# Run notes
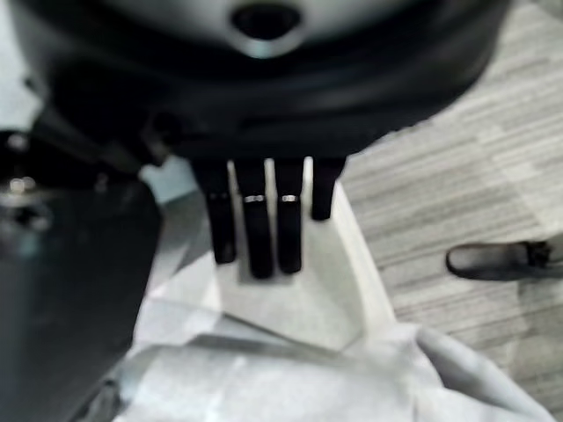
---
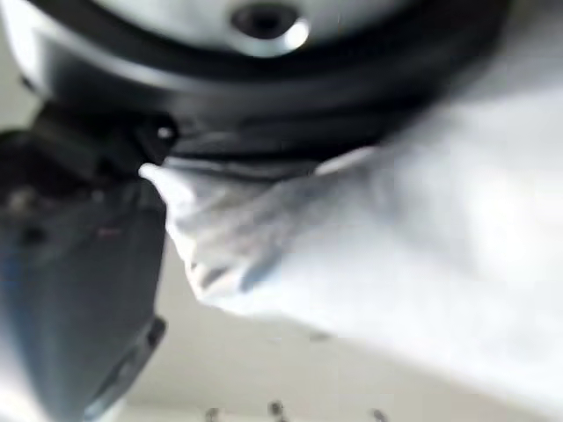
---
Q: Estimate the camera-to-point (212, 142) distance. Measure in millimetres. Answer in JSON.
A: {"estimate_mm": 75}
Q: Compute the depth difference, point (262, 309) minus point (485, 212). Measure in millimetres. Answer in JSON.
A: {"estimate_mm": 35}
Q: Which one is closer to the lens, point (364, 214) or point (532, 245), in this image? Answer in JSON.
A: {"estimate": "point (532, 245)"}
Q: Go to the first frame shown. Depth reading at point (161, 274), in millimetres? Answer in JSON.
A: {"estimate_mm": 140}
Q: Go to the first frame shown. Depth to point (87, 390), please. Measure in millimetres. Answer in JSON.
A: {"estimate_mm": 78}
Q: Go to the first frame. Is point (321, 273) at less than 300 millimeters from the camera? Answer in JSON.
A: {"estimate": true}
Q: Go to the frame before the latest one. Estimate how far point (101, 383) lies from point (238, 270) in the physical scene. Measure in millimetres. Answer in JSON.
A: {"estimate_mm": 74}
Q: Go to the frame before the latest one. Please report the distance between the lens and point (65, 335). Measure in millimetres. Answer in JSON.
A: {"estimate_mm": 66}
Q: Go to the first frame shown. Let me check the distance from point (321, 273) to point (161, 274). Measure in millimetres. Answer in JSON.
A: {"estimate_mm": 88}
